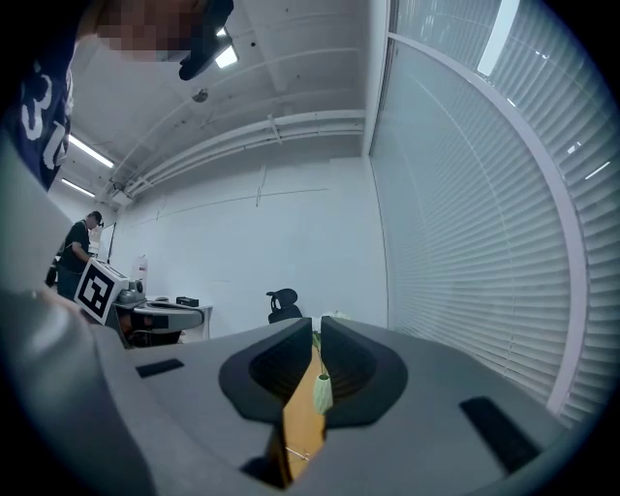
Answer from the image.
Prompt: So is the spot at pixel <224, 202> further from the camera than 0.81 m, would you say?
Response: yes

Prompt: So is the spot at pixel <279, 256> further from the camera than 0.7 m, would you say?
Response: yes

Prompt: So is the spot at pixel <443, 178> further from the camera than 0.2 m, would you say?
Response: yes

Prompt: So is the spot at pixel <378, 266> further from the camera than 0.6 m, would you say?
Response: yes

